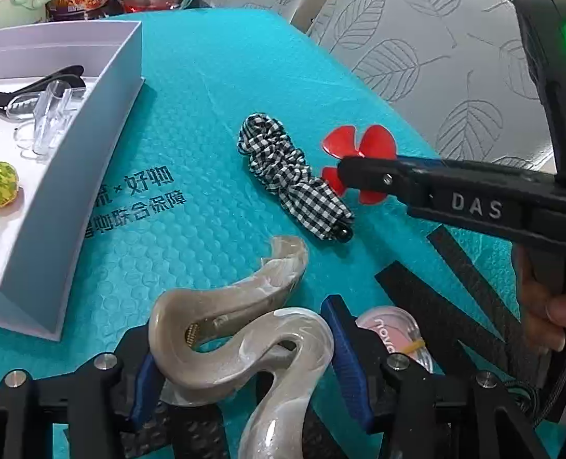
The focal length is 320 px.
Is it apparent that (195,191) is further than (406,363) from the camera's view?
Yes

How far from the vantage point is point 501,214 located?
9.1cm

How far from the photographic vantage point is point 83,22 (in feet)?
0.57

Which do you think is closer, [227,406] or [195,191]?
[227,406]

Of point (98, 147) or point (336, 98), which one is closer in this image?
point (98, 147)

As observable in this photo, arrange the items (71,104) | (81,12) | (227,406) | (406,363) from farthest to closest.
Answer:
(81,12) → (71,104) → (227,406) → (406,363)

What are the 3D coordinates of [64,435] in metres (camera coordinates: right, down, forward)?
(-0.090, 0.091, 0.091)

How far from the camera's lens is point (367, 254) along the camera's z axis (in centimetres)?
19.3

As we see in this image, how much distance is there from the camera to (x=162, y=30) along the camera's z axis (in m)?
0.28

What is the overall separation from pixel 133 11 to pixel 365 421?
0.44 m

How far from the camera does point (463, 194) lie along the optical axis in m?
0.10

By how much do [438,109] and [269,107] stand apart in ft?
0.87

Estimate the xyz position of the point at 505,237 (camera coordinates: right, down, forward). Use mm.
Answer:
(78, 4, 92)

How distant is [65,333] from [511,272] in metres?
0.31

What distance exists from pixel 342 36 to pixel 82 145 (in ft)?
1.42

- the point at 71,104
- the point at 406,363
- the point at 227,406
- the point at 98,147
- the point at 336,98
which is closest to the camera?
the point at 406,363

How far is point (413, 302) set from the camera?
0.596ft

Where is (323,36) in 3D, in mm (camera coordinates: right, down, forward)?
(72, -303, 436)

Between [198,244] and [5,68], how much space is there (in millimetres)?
258

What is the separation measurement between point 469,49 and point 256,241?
0.41 metres

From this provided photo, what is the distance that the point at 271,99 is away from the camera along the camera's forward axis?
255mm

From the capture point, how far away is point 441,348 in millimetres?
168

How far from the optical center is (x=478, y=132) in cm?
34.9
